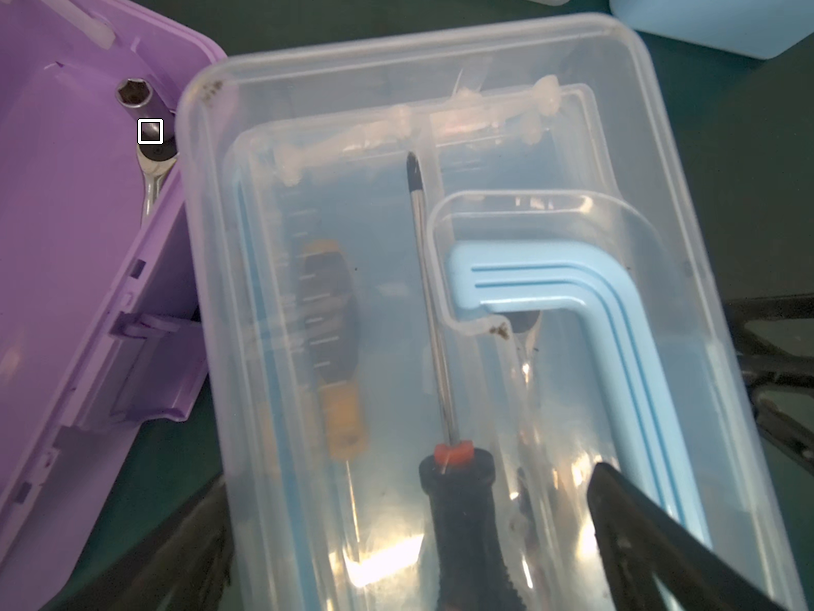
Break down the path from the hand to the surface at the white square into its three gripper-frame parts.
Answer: left 142 millimetres, then up 78 millimetres, then forward 138 millimetres
